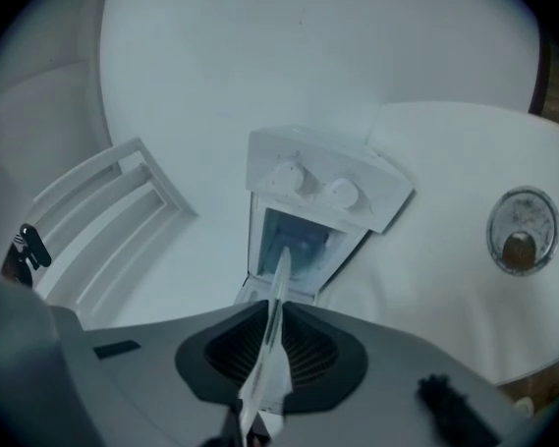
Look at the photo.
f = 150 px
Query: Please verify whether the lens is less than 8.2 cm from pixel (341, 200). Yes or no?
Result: no
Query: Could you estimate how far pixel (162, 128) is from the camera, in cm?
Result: Depth: 57.3 cm.
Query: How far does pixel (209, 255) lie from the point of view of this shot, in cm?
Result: The camera is 76.4 cm from pixel (209, 255).
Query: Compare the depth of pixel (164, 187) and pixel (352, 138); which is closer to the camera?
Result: Pixel (352, 138).
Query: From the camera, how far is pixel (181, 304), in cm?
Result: Looks like 56.0 cm.
